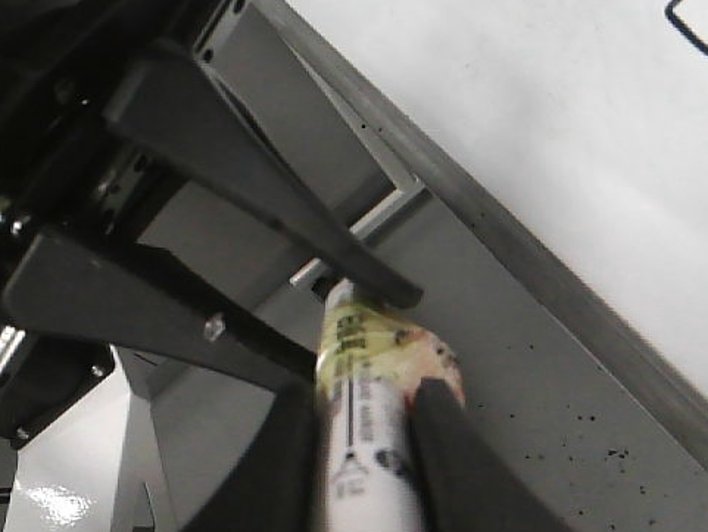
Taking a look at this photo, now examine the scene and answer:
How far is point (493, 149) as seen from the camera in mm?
301

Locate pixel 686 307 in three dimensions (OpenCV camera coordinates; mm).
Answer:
(107, 13, 233)

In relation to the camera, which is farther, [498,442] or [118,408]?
[498,442]

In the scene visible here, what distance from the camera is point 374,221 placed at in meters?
1.392

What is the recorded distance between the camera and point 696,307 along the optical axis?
0.229 meters

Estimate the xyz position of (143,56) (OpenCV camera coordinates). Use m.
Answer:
(-0.041, -0.041, 0.141)

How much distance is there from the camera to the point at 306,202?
0.505 feet

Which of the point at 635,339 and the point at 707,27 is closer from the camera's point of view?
the point at 707,27

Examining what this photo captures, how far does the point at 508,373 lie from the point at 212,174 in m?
1.115

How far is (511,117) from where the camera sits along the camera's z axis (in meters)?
0.287

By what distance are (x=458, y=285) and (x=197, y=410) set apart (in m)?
0.596

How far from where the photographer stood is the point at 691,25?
209 millimetres

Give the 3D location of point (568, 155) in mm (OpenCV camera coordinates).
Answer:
(79, -41, 264)

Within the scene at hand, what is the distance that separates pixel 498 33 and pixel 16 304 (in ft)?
0.681

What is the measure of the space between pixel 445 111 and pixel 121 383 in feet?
1.066

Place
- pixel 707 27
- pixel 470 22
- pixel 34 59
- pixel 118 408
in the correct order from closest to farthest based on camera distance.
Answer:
pixel 34 59 < pixel 707 27 < pixel 470 22 < pixel 118 408

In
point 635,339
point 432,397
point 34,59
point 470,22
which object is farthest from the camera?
point 470,22

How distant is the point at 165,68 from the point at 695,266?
0.172m

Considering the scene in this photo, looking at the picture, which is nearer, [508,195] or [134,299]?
[134,299]

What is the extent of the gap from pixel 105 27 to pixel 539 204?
0.184 meters

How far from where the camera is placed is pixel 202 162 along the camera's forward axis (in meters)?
0.153

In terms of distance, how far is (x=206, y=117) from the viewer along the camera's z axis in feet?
0.482

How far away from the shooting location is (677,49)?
0.215 meters
